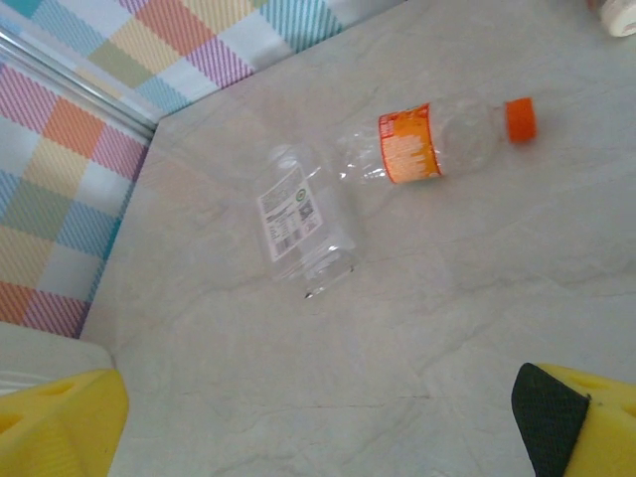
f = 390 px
If each half of the frame held a separate inventory, which half's inventory, left or right, would be missing the loose-looking orange cap at (x=520, y=119)?
Answer: left
Would someone who claims the crushed orange-labelled bottle at (x=427, y=147) lies left of the image centre be mistaken?
Answer: yes
